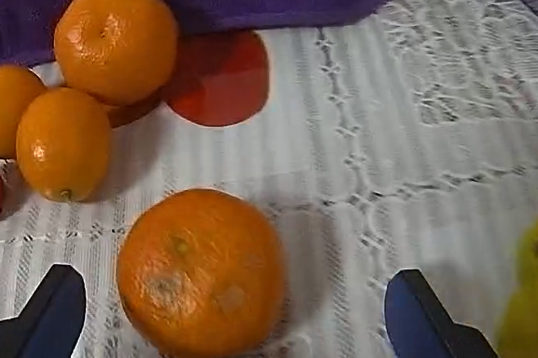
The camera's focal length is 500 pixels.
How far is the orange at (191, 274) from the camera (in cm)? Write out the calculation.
Real span ≈ 3.9 cm
Edge pixels: (117, 274), (284, 274)
Span in pixels = 284 − 117 = 167 px
Distance from the camera = focal length × real span / span in pixels = 500 × 3.9 / 167 = 11.7 cm
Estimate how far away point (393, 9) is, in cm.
19.0
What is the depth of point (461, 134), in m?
0.152
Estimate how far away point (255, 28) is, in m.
0.192
